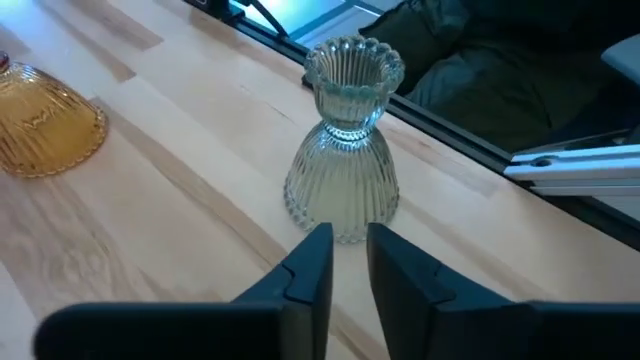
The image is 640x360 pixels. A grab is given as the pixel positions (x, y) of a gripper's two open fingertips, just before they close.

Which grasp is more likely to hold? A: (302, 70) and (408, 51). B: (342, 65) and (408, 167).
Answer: B

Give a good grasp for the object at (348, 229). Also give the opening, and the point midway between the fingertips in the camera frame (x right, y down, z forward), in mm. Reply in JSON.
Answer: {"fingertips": [[300, 72], [407, 173]], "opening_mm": 82, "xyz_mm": [12, -32, 152]}

